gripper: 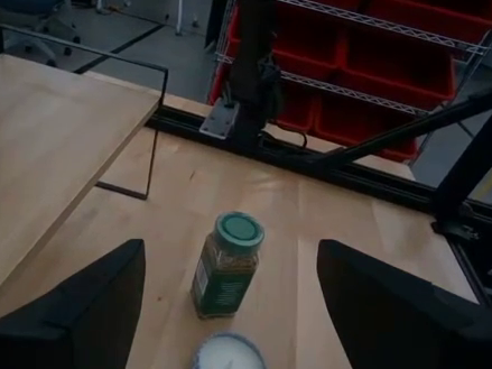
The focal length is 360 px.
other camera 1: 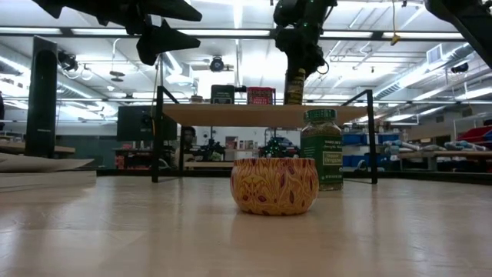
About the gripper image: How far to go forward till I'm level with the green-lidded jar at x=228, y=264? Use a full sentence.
In the gripper's forward direction, the gap from the tips to the green-lidded jar at x=228, y=264 measures 7.2 inches.
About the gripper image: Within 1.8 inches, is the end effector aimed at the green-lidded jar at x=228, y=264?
No.
